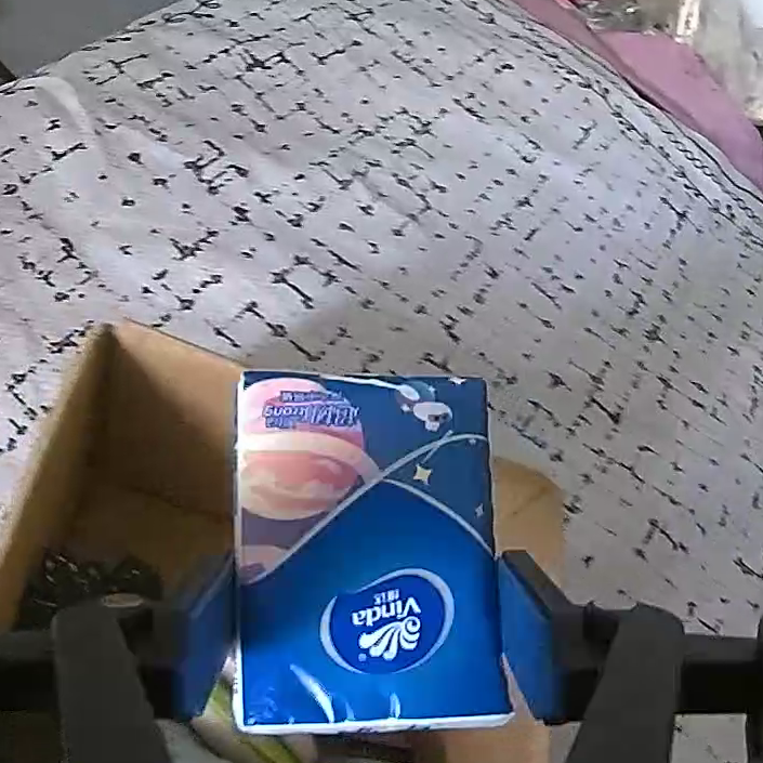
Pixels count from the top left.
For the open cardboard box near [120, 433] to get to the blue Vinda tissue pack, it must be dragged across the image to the right.
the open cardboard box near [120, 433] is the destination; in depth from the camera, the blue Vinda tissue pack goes farther
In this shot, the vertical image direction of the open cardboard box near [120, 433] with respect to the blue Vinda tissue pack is up.
